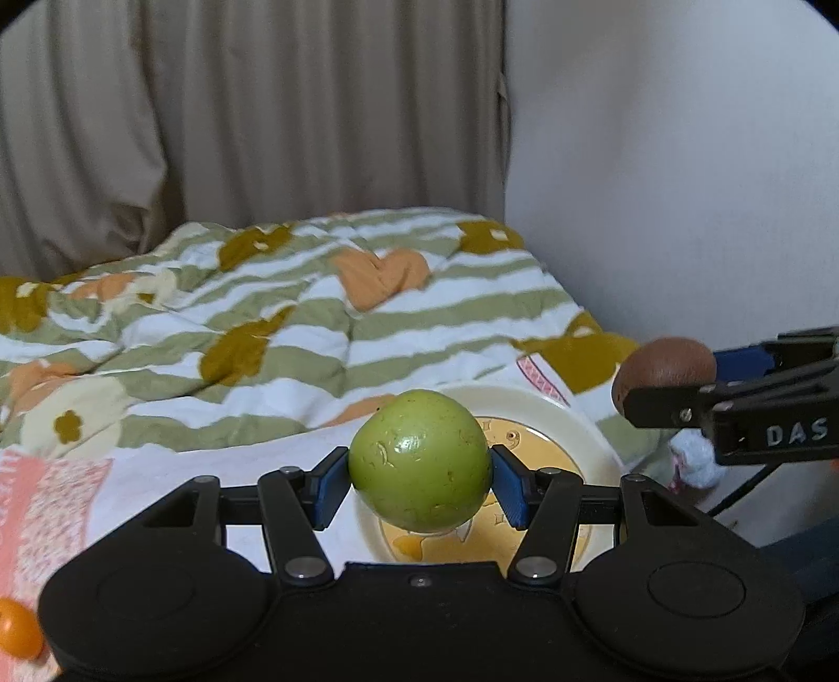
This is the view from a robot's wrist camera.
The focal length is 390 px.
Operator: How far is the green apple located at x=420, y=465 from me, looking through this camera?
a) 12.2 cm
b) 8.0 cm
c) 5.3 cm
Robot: a
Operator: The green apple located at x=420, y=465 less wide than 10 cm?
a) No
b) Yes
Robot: b
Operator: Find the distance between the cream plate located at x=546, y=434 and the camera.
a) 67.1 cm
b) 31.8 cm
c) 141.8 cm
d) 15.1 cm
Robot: b
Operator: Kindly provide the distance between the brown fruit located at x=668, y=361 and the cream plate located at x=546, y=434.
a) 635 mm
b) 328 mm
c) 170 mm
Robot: c
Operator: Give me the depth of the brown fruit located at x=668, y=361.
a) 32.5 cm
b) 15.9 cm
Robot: b
